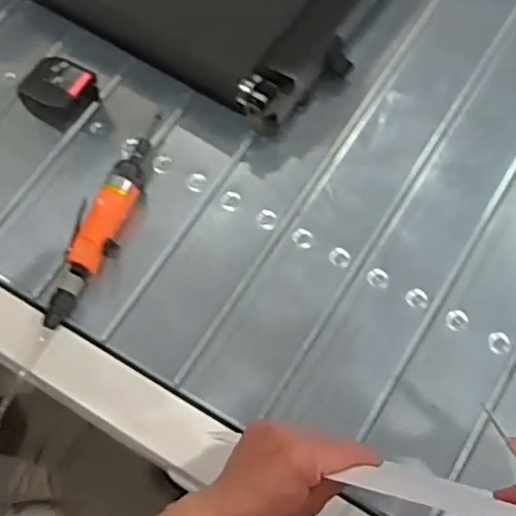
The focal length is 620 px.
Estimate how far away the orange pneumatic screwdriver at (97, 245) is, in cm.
71.0
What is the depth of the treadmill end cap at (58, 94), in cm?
76.2
